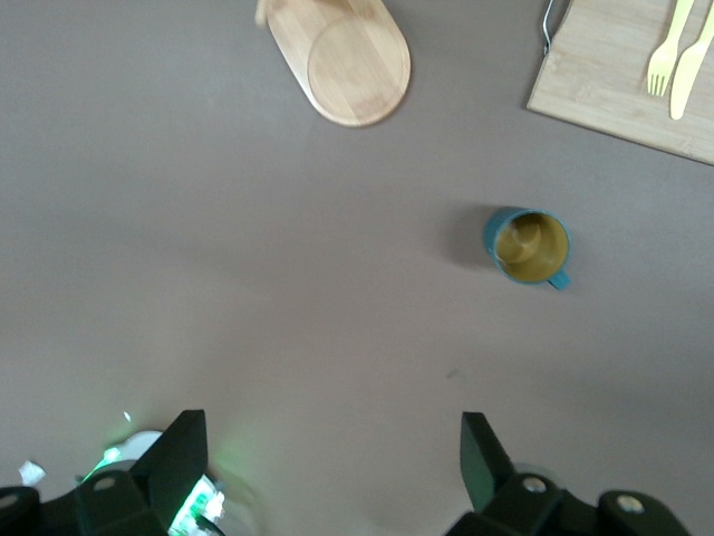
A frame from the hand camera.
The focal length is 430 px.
Drag the cup horizontally toward the nearest side edge of the frame. Which of its sides is at the back, left or right?
left
Taking x to grow rightward, would the offset dx = x_object - x_centre for the teal handle be positive or negative?
positive
